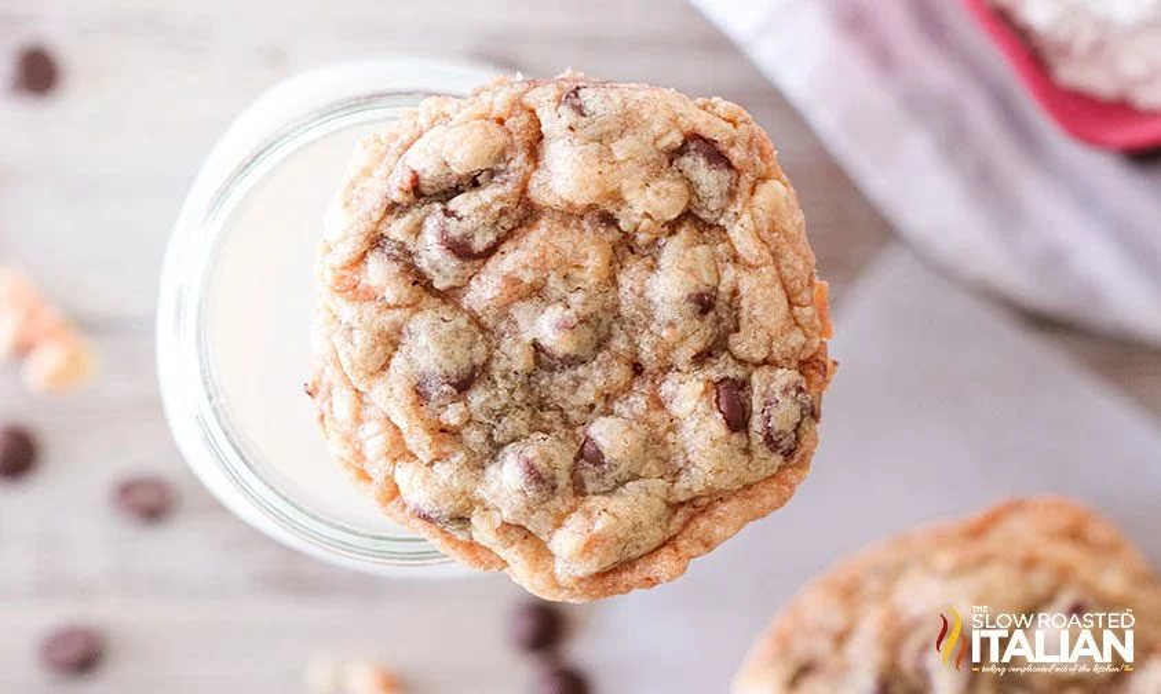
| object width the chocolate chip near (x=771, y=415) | 1.1 cm |
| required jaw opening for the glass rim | 6.6 cm |
